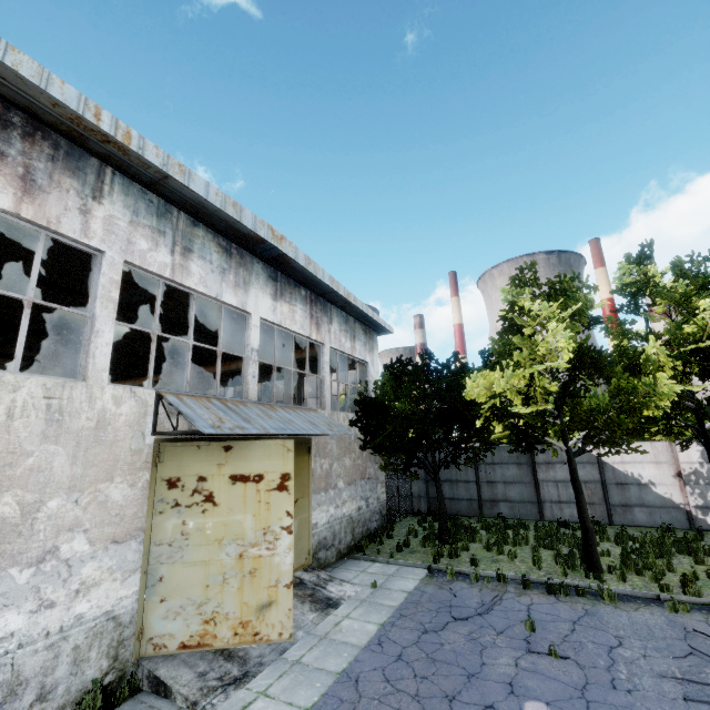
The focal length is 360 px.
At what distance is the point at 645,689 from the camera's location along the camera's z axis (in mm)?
5926

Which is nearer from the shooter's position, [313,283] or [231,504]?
[231,504]

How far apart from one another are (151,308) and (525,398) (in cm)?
1533

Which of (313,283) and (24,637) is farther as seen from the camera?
(313,283)

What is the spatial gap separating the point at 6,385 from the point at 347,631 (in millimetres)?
8218

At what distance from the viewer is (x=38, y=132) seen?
6336 mm

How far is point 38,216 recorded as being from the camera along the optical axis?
20.2 feet

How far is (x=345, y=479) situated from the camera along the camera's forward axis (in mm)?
14141

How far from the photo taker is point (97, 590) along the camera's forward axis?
6164 mm

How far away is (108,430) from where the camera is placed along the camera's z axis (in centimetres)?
668

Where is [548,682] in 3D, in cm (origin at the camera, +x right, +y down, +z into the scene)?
(336, 569, 616)

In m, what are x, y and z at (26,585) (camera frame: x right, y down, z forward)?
(-4.97, 3.48, 5.37)

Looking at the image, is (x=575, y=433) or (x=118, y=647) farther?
(x=575, y=433)

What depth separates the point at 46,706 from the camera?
5379 mm

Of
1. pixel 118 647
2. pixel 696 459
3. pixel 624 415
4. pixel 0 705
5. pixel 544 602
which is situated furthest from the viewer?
pixel 696 459

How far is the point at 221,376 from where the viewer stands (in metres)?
23.7

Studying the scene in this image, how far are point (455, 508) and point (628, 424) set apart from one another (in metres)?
11.8

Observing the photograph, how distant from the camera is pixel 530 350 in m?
11.3

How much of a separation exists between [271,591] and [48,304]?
680 centimetres

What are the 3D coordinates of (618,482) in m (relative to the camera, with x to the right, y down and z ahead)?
(12.47, 6.01, 16.80)

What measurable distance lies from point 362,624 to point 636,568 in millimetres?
8605

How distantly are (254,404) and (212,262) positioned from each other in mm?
4009

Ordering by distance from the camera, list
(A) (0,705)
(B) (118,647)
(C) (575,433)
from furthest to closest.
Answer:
(C) (575,433)
(B) (118,647)
(A) (0,705)
